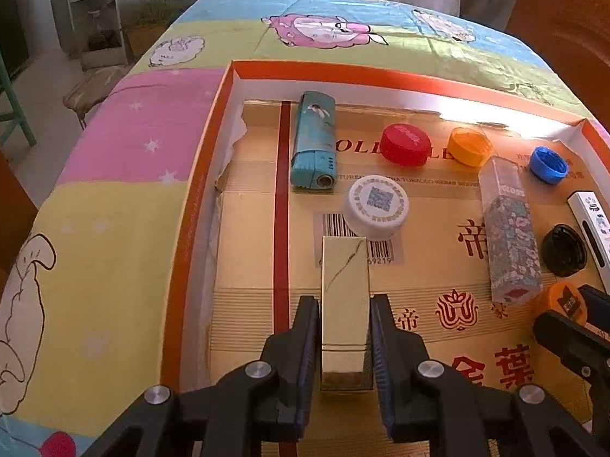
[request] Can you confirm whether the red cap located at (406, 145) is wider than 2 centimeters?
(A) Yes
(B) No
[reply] A
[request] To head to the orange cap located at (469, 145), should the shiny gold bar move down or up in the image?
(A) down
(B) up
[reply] B
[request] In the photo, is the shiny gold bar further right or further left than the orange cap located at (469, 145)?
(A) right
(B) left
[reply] B
